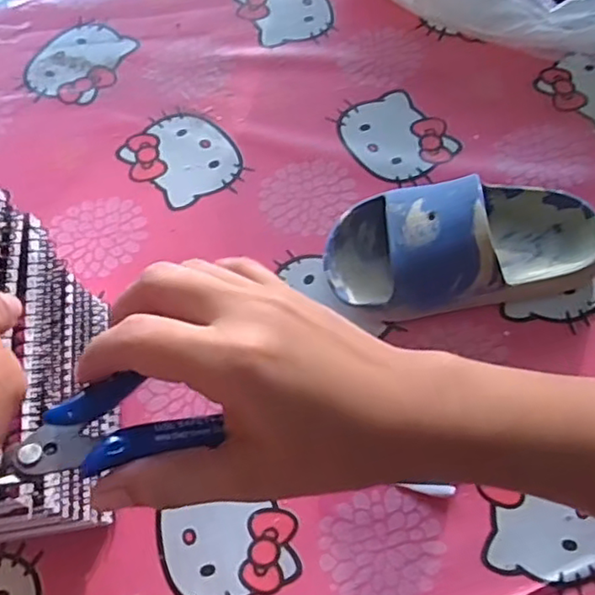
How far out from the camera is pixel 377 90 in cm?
47.7

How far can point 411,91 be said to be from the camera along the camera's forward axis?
0.475 m

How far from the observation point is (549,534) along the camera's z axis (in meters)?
0.333

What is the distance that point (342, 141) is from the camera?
45.7cm

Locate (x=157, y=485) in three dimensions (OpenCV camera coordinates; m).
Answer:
(-0.048, 0.066, 0.222)

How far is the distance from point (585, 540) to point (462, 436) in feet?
0.538

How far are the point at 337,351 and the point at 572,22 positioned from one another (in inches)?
14.86

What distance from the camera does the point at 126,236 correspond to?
0.433 m

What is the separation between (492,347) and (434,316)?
4.0cm

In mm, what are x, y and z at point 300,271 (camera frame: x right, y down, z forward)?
(4, -17, 413)

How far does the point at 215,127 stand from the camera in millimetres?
468

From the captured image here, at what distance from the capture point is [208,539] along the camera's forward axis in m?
0.346

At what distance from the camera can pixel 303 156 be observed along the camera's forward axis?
452 millimetres

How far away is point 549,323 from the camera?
0.386 m

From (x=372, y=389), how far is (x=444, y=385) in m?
0.032

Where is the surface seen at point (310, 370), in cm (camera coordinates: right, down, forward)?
(0.5, 2.5, 21.1)

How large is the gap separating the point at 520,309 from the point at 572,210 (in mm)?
76

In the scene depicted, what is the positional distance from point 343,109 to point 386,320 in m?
0.175
